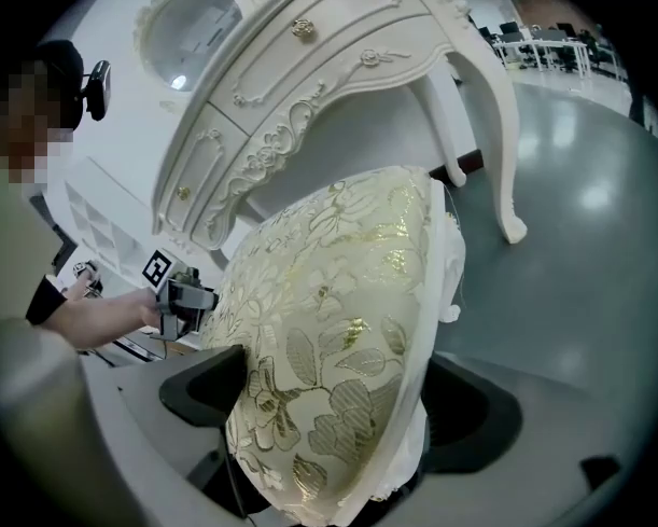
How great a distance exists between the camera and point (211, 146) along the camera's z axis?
27.0 cm

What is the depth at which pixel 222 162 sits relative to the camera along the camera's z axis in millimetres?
307

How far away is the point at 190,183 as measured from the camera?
1.017ft

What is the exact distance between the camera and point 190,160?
27.2 centimetres

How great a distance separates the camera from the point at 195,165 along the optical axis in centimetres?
28.6
